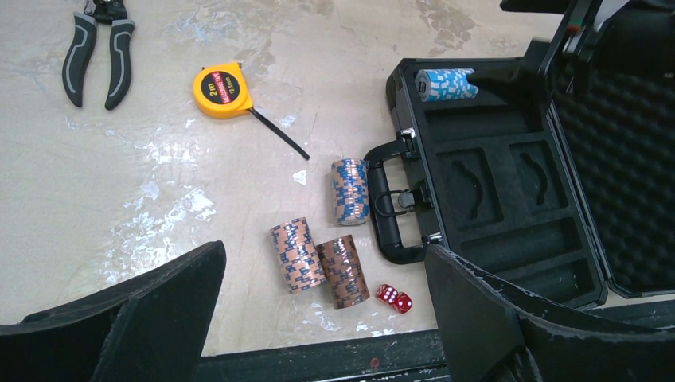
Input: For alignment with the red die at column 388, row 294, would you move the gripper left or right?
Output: Right
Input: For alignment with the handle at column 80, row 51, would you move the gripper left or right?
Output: Left
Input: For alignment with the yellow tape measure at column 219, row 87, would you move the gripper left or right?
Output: Left
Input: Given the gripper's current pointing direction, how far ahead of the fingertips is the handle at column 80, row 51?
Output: 260 millimeters
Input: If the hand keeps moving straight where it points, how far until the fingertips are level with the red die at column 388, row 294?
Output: 87 millimeters
